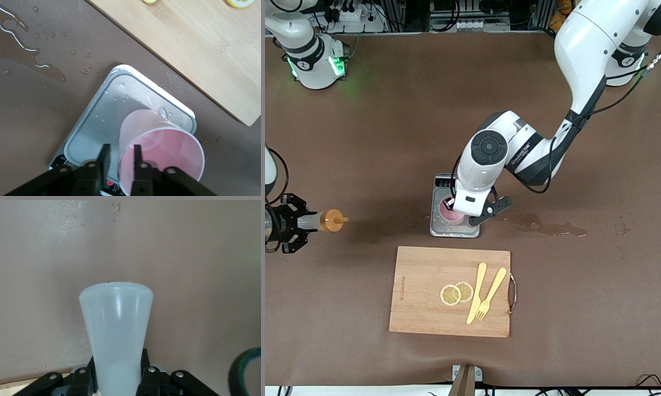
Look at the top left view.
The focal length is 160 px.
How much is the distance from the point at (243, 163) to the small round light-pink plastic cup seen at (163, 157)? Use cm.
~21 centimetres
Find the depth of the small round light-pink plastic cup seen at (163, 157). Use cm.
Around 19 centimetres.
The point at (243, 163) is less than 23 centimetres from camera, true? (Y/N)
N
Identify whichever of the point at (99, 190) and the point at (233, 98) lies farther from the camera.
The point at (233, 98) is farther.
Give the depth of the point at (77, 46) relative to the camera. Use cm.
I'd say 21 centimetres.
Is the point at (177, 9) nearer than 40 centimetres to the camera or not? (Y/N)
Y
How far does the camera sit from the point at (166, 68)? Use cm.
It's about 23 centimetres away.
